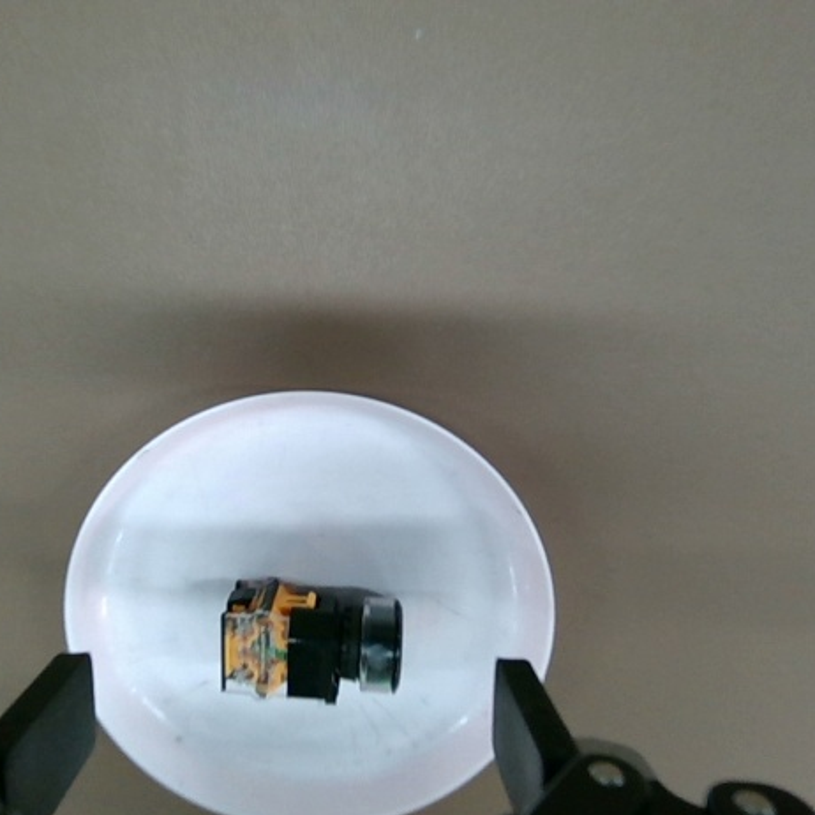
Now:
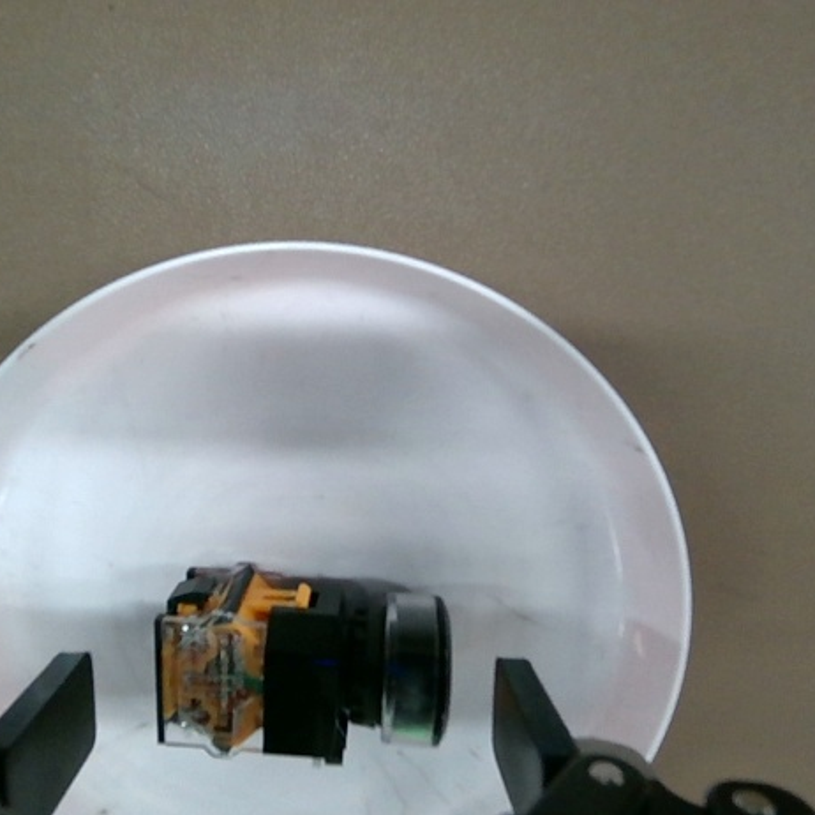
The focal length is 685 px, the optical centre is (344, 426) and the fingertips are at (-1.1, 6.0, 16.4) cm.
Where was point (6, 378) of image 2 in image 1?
[129, 471]
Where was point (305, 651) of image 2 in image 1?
[313, 635]
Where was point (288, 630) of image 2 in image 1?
[302, 622]
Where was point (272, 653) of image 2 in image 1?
[293, 636]
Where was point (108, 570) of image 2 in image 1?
[183, 581]
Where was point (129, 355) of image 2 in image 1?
[201, 450]
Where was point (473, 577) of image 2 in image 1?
[420, 587]
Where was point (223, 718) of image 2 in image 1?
[262, 675]
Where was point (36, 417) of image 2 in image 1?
[142, 488]
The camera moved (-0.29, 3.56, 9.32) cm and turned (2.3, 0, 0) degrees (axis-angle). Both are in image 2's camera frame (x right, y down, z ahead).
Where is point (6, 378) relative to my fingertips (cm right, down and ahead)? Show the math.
In image 1: (129, 471)
Lens distortion: small
Corrected for the turn = (129, 471) rotated by (-2.3, 0, 0) degrees = (128, 499)
Shift in x = 128 - 6 = 122 px
Pixels from centre = 128 - 344 = -216 px
Depth = (focal length × move right - pixels from centre × move ahead) / shift = (685 × (-0.29) - (-216) × 9.32) / 122 = (-198.65 - (-2013.12)) / 122 = 1814.47 / 122 = 14.9 cm
Right of the camera = (x - centre x) × depth / focal length = (6 - 344) × 14.9 / 685 = -7.4 cm
Down from the camera = (y - centre y) × depth / focal length = (378 - 426) × 14.9 / 685 = -1.0 cm
Offset = (right, down, depth) - fingertips = (-7.4, -1.0, 14.9) - (-1.1, 6.0, 16.4) = (-6.3, -7.0, -1.5) cm
Between the fingers? no
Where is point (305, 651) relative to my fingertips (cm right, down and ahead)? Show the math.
In image 1: (313, 635)
Lens distortion: small, but the shift is too small to rely on once the turn is undone
Estimated depth ≈ 15.3 cm
Right of the camera = (x - centre x) × depth / focal length = (305 - 344) × 15.3 / 685 = -0.9 cm
Down from the camera = (y - centre y) × depth / focal length = (651 - 426) × 15.3 / 685 = 5.0 cm
Offset = (right, down, depth) - fingertips = (-0.9, 5.0, 15.3) - (-1.1, 6.0, 16.4) = (0.2, -1.0, -1.1) cm
Between the fingers? maybe
